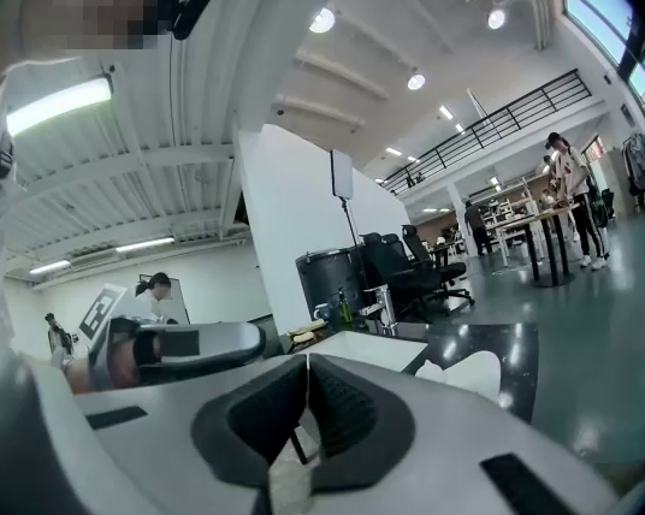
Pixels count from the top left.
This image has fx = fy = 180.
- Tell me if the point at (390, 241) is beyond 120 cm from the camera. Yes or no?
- yes
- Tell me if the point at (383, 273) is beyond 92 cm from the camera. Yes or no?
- yes
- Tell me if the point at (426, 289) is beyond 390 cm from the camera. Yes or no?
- no
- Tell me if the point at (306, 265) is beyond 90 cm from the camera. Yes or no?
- yes
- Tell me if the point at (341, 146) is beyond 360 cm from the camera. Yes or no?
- yes
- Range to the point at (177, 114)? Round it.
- I'd estimate 115 cm.
